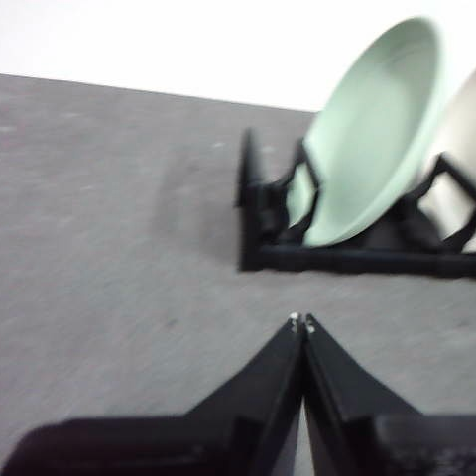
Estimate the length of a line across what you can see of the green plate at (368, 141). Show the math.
Actual size ≈ 18.7 cm
Edges: (312, 245), (432, 24)
Size in the image = √((432 - 312)² + (245 - 24)²) = 251 px
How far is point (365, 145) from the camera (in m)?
0.404
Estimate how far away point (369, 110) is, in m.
0.418
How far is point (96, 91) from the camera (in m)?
0.660
